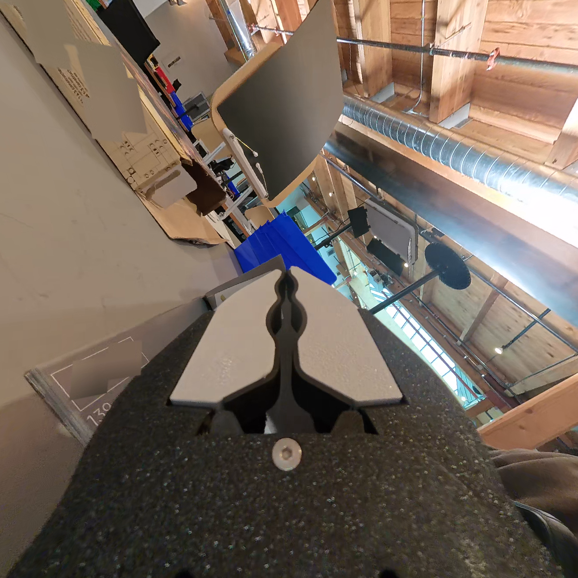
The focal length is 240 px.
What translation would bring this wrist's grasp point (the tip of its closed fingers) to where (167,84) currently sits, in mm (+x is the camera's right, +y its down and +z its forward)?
(-1625, -2735, 3110)

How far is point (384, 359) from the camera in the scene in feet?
0.246

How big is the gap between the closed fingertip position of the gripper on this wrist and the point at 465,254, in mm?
4570

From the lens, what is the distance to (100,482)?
4.9 centimetres

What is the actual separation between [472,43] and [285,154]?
285.8 cm

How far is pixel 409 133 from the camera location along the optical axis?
2.489 meters

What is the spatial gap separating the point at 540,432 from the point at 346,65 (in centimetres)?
522.5

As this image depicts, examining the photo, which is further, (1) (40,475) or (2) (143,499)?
(1) (40,475)

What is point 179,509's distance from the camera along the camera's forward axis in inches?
1.67

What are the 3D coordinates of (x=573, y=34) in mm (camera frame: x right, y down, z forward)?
(1979, -1776, 1690)

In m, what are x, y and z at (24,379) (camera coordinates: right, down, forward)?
(-0.112, 0.038, 0.103)

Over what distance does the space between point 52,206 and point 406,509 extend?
0.250m

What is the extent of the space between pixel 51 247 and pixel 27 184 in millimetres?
54

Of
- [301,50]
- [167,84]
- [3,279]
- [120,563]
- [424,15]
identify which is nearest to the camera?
[120,563]

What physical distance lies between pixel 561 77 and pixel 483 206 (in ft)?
3.240

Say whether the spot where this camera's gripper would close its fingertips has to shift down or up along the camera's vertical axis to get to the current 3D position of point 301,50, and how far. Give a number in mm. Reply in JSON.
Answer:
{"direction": "up", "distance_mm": 563}

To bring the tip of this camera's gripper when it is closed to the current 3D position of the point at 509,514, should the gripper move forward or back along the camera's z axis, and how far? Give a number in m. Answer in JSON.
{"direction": "back", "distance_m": 0.099}

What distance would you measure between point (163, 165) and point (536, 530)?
17.79 inches

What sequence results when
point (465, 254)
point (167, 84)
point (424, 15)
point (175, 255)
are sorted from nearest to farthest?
point (175, 255) < point (424, 15) < point (167, 84) < point (465, 254)

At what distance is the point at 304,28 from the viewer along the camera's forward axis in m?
0.564

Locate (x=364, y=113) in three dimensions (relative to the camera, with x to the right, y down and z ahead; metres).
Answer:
(0.926, -2.160, 2.977)

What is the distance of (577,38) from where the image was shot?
168.1 centimetres

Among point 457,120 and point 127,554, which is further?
point 457,120

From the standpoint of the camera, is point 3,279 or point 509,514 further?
point 3,279

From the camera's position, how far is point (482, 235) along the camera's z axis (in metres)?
2.231

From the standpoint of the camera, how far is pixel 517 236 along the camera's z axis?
2125mm

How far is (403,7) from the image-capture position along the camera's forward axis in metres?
2.636
